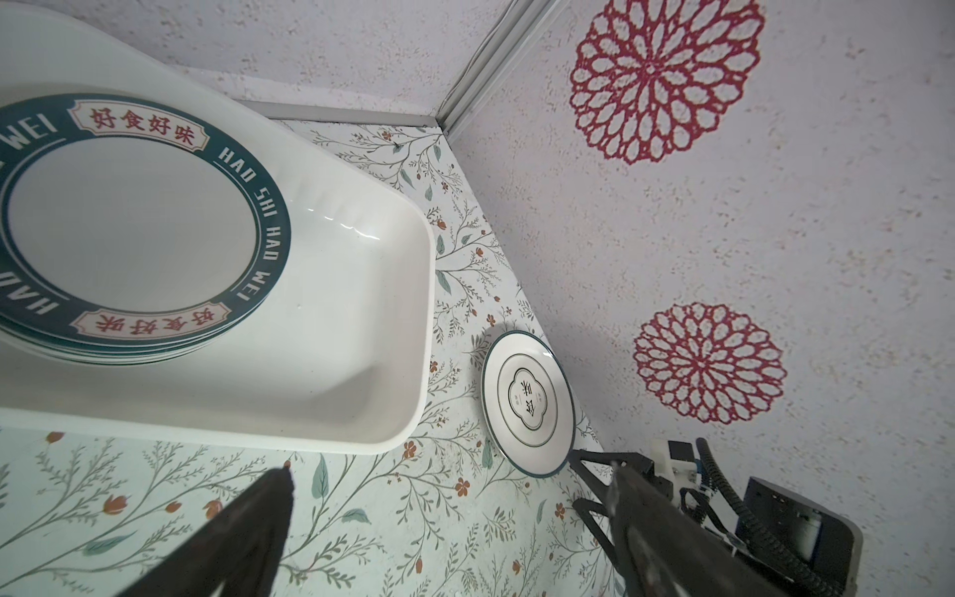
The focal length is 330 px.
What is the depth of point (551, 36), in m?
0.482
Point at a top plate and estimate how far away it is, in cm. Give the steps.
Location: (147, 231)
Edge pixels: (145, 101), (145, 346)
Apparent span = 346 − 101 = 245 px
Actual span ≈ 17.6 cm
Distance from the camera = focal length × actual span ÷ apparent span = 330 × 17.6 ÷ 245 = 23.7 cm
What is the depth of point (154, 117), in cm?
25.5
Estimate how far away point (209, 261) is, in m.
0.252
